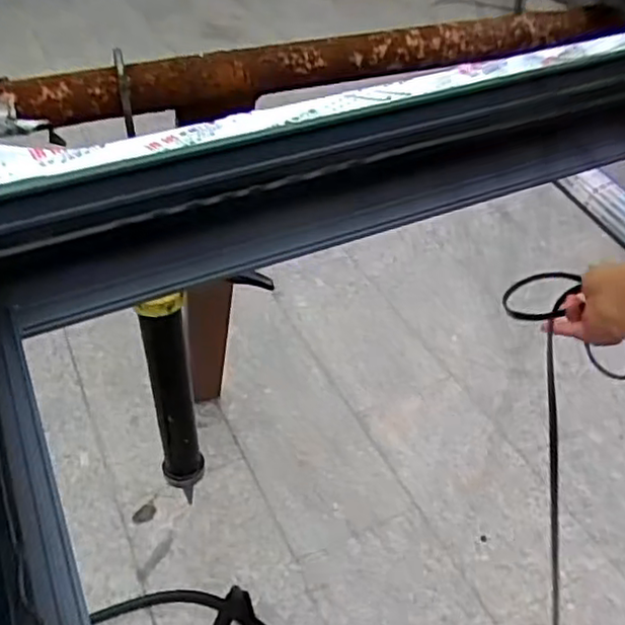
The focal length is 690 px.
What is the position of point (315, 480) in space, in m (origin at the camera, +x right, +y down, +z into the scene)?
(0.008, 0.391, 1.616)

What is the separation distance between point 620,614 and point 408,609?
0.420m

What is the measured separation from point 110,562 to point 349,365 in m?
0.800

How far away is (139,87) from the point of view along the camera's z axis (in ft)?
2.197

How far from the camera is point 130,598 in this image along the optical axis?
1416 millimetres

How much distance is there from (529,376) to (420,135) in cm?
152.1

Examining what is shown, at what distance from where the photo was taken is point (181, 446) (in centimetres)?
101.1

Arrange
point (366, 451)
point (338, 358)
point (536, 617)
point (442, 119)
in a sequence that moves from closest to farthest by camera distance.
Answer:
point (442, 119)
point (536, 617)
point (366, 451)
point (338, 358)

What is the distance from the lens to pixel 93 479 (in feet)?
5.281

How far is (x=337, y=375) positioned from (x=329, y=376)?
0.024 metres

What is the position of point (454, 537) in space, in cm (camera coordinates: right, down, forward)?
(30.6, 48.4, 148.9)

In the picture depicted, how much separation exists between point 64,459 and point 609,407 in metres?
1.362

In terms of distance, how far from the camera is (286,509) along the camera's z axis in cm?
155.9

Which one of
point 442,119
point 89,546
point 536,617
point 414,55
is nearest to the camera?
point 442,119

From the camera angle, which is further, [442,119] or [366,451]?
[366,451]

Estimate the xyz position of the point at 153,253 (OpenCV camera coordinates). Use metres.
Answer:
(-0.092, -0.034, 0.404)

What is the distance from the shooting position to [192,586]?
1417 mm

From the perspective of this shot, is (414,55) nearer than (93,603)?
Yes

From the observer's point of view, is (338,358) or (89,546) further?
(338,358)

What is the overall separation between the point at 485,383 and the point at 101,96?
1.394m

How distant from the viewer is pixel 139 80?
678 millimetres

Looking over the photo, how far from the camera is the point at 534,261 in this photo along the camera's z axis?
7.700 feet

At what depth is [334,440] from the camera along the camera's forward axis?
172.1 centimetres
